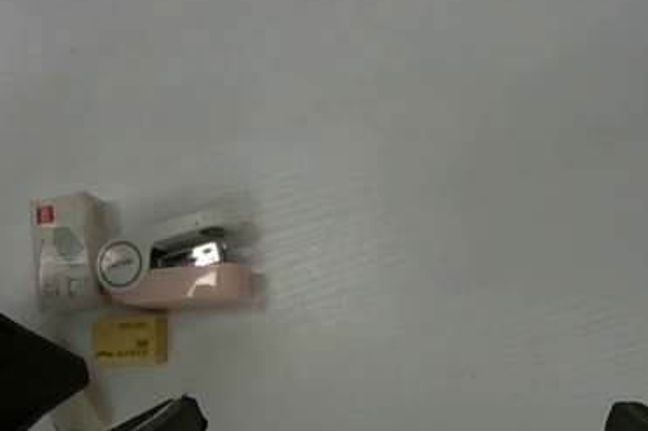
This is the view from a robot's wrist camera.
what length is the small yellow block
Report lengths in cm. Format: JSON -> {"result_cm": 3.5}
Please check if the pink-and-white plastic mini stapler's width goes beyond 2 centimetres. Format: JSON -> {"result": true}
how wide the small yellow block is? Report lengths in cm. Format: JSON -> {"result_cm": 2.3}
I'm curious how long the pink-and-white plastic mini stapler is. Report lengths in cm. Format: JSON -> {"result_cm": 5.9}
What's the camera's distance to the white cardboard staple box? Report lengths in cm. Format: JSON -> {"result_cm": 32.4}
